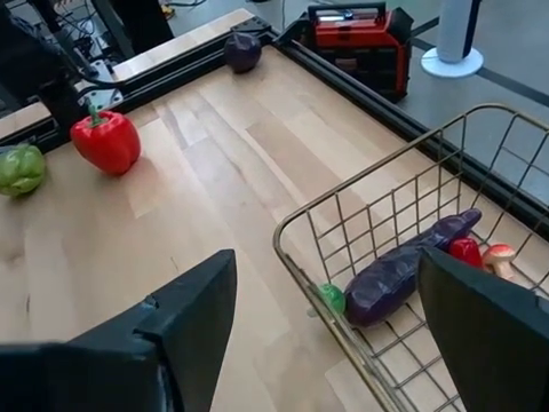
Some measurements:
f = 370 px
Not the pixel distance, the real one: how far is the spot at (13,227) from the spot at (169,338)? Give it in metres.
0.572 metres.
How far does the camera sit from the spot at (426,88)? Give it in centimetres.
182.1 centimetres.
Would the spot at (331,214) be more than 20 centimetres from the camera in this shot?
Yep.
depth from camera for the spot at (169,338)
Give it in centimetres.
6.4 centimetres.
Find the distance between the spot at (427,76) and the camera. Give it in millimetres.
1877 millimetres.
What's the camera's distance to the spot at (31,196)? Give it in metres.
0.557 metres.
